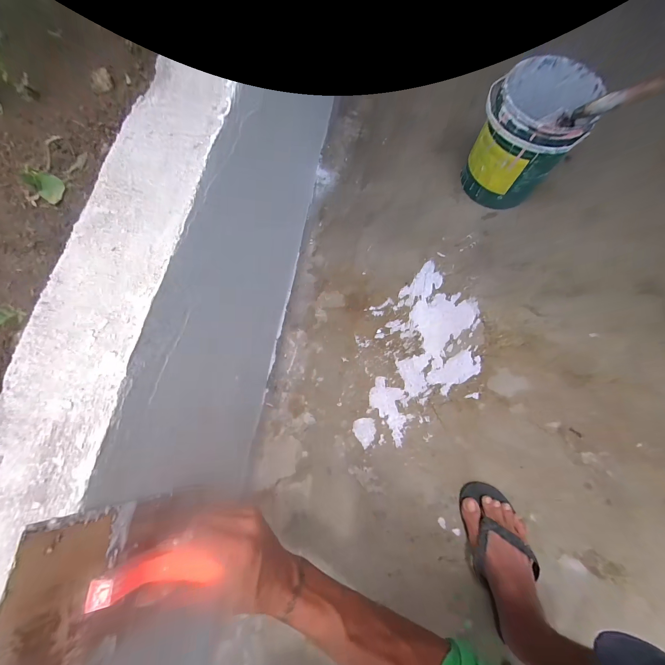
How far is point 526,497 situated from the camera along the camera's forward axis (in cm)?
54.7

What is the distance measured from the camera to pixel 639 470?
0.53m

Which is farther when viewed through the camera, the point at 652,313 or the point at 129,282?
the point at 652,313

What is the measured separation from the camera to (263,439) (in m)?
0.57

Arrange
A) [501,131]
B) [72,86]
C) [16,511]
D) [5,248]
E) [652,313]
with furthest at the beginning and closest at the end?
[652,313] → [501,131] → [72,86] → [5,248] → [16,511]

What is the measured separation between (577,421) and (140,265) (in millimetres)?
752

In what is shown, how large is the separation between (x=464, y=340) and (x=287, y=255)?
0.41m

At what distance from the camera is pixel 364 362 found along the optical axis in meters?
0.61

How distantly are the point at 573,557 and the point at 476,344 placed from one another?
0.39 meters

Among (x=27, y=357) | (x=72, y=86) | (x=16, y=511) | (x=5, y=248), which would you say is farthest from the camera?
(x=72, y=86)

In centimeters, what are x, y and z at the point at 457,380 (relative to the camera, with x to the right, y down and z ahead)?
(24.7, 9.5, 59.6)

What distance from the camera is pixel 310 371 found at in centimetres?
60.3

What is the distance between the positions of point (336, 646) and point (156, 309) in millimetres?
354

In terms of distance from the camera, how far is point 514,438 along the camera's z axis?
1.905 feet

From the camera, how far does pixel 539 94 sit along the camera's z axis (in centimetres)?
59.3

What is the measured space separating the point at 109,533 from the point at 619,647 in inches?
18.22

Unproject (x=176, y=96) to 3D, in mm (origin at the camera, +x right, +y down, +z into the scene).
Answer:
(-161, -243, 310)

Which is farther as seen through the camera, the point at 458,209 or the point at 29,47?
the point at 458,209

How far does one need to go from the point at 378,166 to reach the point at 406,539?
0.79 meters

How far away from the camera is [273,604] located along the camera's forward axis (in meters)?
0.28

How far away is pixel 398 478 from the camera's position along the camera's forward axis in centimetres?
55.3

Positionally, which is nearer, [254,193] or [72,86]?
[72,86]

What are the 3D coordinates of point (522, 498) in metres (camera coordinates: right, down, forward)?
(0.345, 0.303, 0.546)
